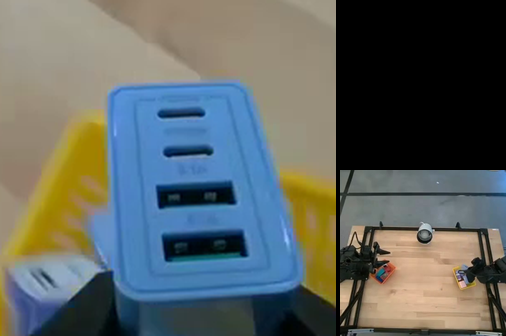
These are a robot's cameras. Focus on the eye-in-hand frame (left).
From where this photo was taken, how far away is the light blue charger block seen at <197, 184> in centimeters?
8.9
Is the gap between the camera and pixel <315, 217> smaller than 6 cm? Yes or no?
no
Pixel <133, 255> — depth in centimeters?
8.0
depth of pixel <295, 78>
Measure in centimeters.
21.9
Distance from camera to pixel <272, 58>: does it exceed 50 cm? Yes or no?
no
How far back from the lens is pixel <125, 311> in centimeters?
8.0
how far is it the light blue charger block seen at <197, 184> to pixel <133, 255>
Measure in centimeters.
1.7
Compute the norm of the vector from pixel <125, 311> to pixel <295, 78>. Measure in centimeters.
16.1
